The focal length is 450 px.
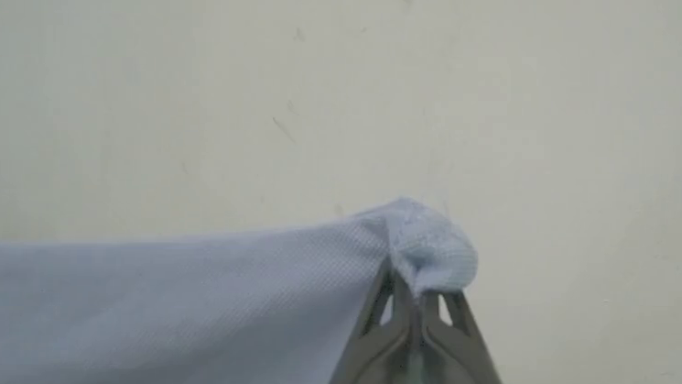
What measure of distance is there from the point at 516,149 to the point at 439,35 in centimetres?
11.8

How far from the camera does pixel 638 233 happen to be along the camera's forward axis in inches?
13.33

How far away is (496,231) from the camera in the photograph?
395mm

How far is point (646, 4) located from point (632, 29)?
0.067 feet

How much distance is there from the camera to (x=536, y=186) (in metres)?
0.369

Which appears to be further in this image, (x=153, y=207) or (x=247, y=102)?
(x=153, y=207)

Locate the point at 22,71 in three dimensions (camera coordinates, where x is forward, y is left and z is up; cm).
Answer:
(63.1, 39.8, 15.0)

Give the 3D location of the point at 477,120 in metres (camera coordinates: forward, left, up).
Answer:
(0.380, -0.118, 0.062)

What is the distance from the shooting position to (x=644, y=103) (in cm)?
31.8

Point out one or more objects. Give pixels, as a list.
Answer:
- garment (107,356)

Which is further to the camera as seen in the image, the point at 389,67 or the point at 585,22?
the point at 389,67

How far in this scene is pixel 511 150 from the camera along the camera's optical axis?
0.372 meters

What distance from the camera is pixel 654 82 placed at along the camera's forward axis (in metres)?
0.313

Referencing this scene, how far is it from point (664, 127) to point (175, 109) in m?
0.482

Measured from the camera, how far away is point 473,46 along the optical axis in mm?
369

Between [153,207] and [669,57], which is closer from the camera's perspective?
[669,57]

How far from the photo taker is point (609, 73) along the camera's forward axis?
32.6 cm

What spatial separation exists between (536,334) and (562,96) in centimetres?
22.5
